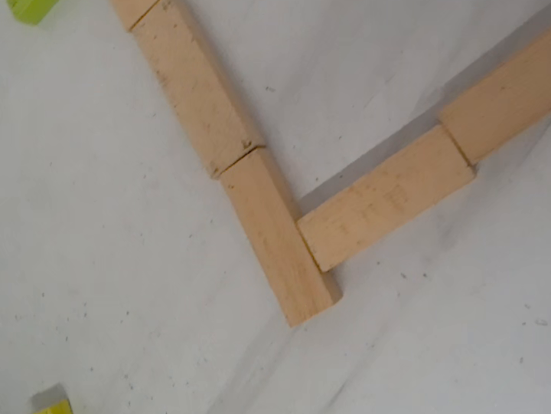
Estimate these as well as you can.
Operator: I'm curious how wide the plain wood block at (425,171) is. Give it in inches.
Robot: I'd say 1.0 in.
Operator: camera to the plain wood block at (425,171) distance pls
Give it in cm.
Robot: I'd say 21.0 cm.
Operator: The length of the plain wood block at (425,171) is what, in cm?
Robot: Roughly 7.4 cm.
